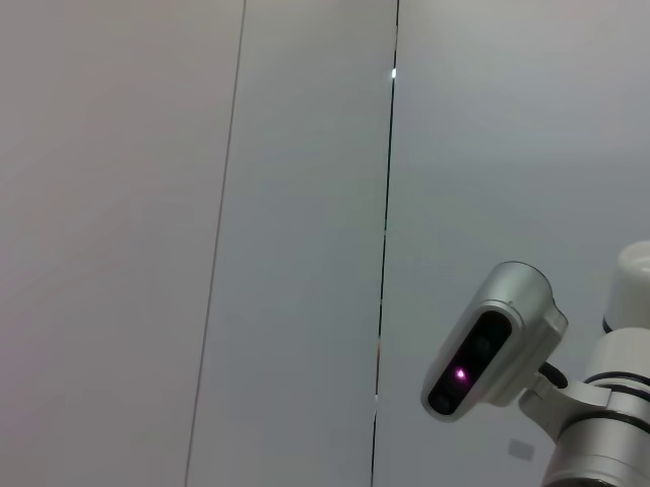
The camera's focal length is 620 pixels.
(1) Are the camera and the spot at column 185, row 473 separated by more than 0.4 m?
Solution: yes
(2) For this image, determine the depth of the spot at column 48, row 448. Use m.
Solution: 0.438 m
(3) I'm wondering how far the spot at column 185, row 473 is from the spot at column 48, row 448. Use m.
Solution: 0.149 m
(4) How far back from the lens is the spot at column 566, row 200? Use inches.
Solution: 31.2 in
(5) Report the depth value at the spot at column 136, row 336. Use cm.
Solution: 51.0 cm
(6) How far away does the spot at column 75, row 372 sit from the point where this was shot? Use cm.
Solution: 46.0 cm
